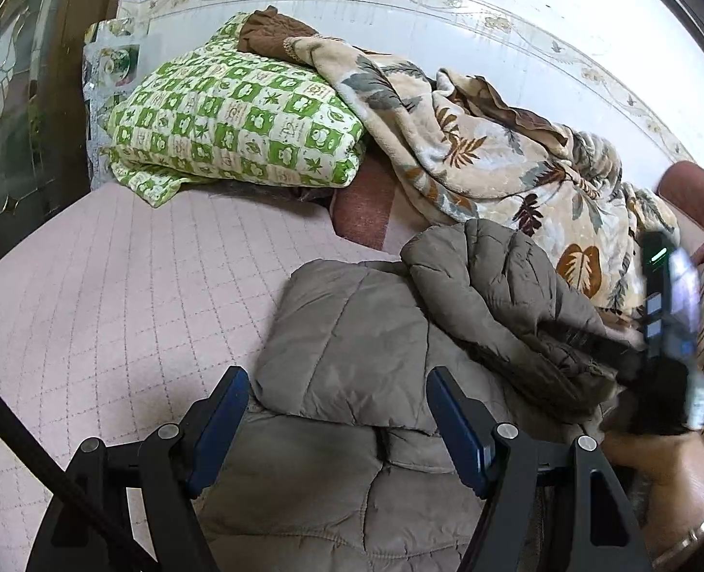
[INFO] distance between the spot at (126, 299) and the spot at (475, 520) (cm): 38.2
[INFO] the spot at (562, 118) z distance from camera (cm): 54.7
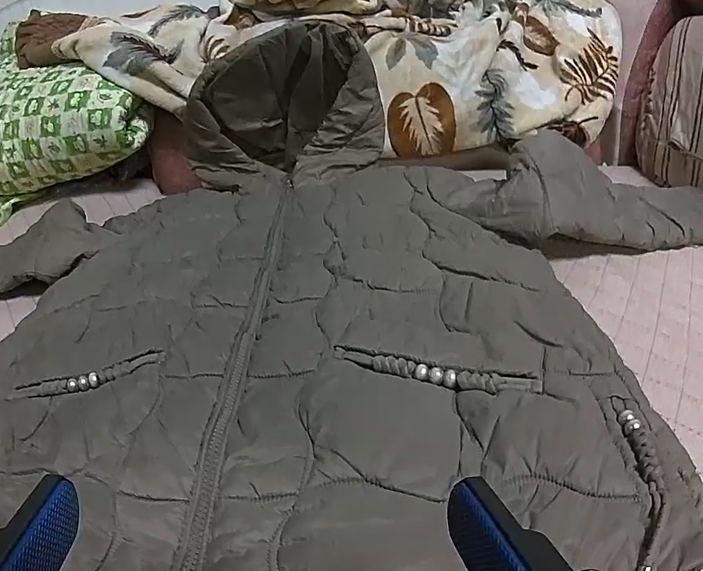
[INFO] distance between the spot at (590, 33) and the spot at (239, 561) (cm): 89.8
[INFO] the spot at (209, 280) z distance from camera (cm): 42.0
